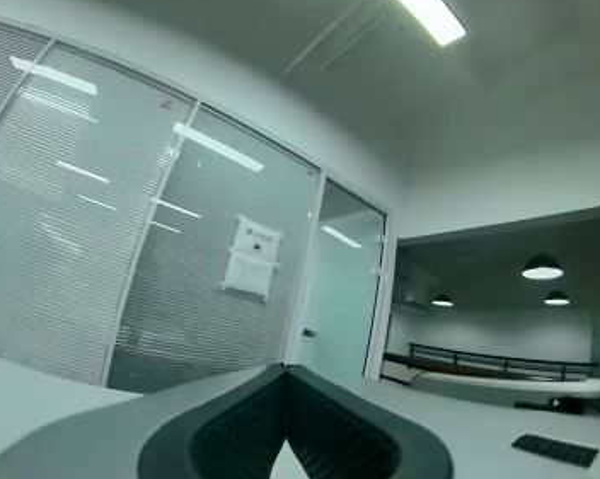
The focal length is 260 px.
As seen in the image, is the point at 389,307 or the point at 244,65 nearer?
the point at 244,65

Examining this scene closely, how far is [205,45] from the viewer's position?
1.73m

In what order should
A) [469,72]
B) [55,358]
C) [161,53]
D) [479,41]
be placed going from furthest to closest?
[469,72] → [479,41] → [161,53] → [55,358]

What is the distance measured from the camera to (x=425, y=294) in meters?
6.37

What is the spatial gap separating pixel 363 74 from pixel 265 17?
1212mm

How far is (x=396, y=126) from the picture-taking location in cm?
312.7

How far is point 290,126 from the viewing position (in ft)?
7.00

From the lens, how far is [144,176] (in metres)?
1.40

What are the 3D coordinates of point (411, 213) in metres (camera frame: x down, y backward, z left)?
(-0.295, -2.832, -1.277)

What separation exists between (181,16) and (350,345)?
340.0cm

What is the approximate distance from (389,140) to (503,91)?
4.720ft

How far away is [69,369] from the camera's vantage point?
100.8 centimetres

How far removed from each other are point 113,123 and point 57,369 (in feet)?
4.87

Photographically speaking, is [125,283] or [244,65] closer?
[125,283]

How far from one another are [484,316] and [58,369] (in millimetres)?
8363

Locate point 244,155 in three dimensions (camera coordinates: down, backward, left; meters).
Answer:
(-0.619, -1.820, 0.404)

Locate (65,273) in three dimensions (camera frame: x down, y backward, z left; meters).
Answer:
(0.180, -1.080, 1.265)

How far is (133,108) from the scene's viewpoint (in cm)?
137.6

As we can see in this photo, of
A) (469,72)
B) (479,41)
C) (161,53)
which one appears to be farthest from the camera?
(469,72)

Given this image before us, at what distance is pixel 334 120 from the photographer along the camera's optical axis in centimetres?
247.5

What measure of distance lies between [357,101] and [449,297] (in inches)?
256.19

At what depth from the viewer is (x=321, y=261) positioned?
2.30 meters

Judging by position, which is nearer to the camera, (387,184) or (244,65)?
(244,65)
